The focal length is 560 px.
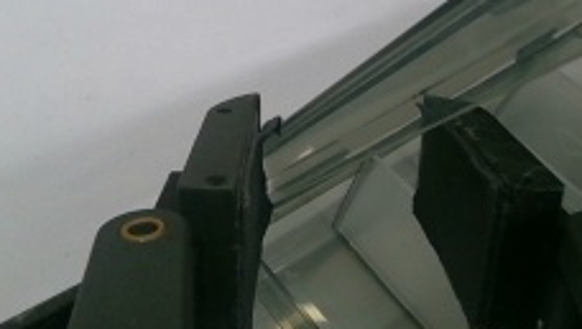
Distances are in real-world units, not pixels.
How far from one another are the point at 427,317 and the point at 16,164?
14.3cm

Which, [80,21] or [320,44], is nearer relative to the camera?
[80,21]

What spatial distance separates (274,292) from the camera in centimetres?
13.4

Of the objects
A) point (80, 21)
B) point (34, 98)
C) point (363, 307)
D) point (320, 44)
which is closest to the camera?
point (363, 307)

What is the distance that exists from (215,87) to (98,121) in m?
0.05

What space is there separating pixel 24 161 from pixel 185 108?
0.06 meters

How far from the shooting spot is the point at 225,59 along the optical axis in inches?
9.29

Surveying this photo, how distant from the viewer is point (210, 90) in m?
0.22

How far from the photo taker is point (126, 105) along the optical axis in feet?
0.69

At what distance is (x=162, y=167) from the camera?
0.641 ft

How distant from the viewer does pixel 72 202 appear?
180mm

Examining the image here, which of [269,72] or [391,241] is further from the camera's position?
[269,72]

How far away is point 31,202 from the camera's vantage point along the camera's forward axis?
177mm

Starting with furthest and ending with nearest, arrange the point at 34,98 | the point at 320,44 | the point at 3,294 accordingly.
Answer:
the point at 320,44
the point at 34,98
the point at 3,294

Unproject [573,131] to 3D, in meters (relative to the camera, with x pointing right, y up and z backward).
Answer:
(0.108, 0.013, -0.213)

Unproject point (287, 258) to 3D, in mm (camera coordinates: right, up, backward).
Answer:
(-1, -31, -183)

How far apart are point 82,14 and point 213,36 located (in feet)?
0.18

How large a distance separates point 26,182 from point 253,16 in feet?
0.42

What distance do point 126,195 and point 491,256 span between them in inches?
5.42

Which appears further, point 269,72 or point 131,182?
point 269,72

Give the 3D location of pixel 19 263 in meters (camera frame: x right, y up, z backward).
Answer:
(-0.080, -0.029, -0.164)

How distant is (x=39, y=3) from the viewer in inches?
9.18

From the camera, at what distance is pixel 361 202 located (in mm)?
174
